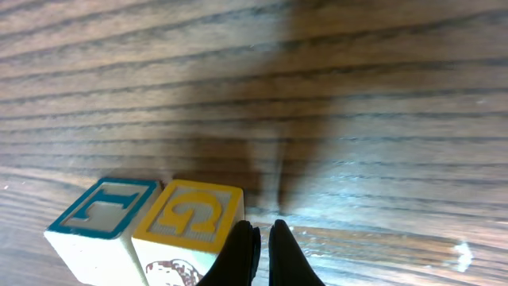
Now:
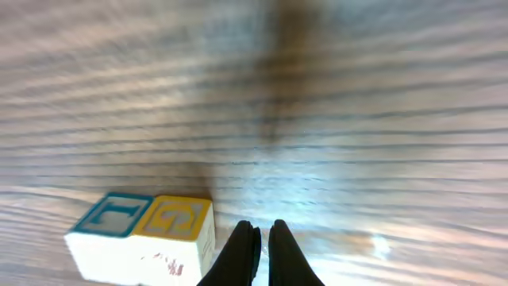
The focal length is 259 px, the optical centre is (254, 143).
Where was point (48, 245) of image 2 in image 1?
hidden
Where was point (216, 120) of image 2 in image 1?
[235, 76]
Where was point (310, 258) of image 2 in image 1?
[358, 265]
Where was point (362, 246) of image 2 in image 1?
[435, 255]
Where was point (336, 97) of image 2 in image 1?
[429, 32]
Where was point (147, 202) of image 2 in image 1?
[148, 188]
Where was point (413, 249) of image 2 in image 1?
out of view
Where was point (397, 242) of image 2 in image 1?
[489, 253]
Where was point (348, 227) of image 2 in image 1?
[418, 230]
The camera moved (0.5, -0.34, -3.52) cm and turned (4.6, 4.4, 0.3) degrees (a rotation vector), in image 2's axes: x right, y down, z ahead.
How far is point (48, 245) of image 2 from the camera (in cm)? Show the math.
Same point in image 1: hidden, so can't triangulate
Depth by eye ~ 17.0 cm
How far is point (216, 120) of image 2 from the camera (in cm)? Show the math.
Same point in image 1: (235, 76)
Lens distortion: small
Without the rotation = (235, 76) rotated by (-4.6, -4.4, -0.3) degrees = (215, 97)
Shift in y = 97 - 120 = -23 px
Pixels from centre = 97 - 143 = -46 px
Depth = (focal length * move down - pixels from centre * move ahead) / shift = (259 * (-0.34) - (-46) * (-3.52)) / (-23) = (-88.06 - 161.92) / (-23) = -249.98 / (-23) = 10.9 cm
